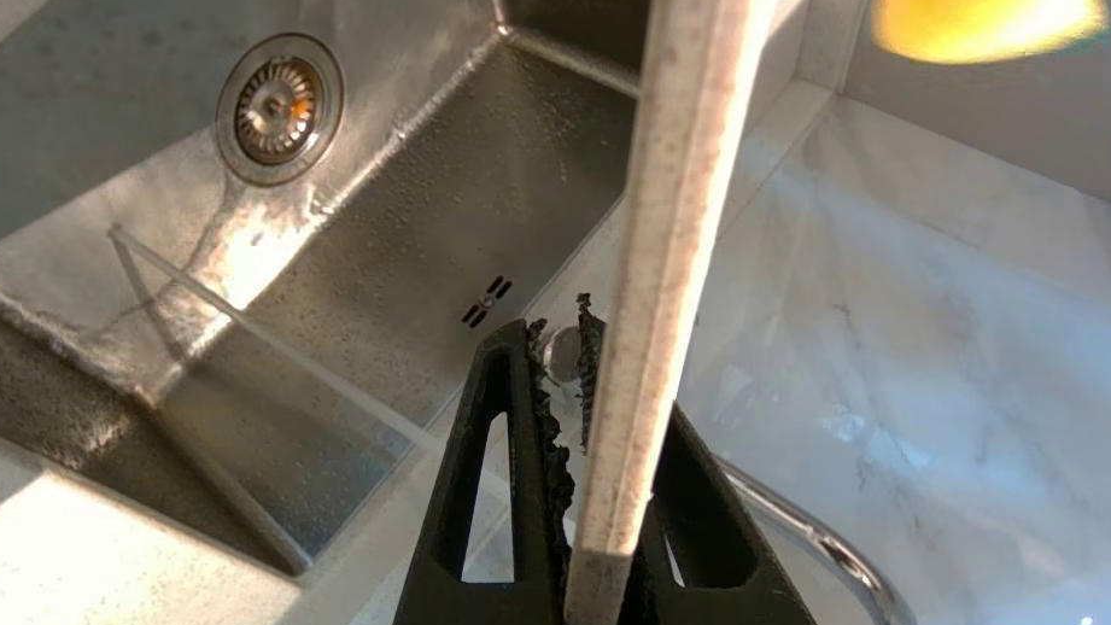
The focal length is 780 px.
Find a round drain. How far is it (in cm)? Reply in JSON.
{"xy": [278, 104], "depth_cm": 57.1}
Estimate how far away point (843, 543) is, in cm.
51.9
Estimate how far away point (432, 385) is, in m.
0.59
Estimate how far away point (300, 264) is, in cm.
64.8
